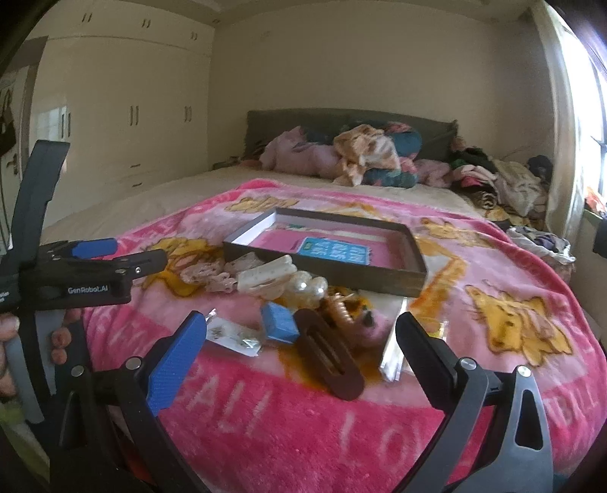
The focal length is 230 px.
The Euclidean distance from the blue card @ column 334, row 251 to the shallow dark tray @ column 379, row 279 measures 12.7 cm.
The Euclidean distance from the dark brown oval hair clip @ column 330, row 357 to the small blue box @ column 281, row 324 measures 5.5 cm.
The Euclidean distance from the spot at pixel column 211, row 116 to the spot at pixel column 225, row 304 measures 313.6 cm.
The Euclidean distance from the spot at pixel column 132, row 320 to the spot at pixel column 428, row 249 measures 53.4 cm.
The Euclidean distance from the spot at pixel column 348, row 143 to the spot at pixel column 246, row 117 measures 176.2 cm.
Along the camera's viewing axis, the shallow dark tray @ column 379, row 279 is 29.1 cm out.
